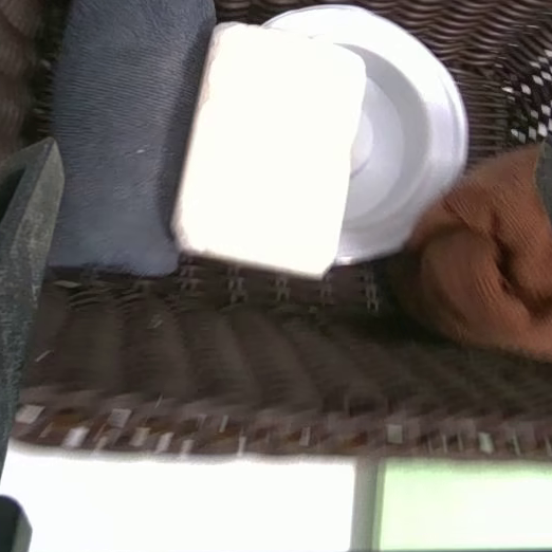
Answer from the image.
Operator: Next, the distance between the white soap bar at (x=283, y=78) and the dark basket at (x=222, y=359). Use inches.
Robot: 4.4 in.
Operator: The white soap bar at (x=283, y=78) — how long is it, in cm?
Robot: 9.4 cm.
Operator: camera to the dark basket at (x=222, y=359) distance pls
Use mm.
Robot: 239 mm.
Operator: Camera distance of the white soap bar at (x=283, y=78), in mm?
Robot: 273 mm.
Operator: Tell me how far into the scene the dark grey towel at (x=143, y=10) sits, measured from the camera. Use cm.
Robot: 25.4 cm.
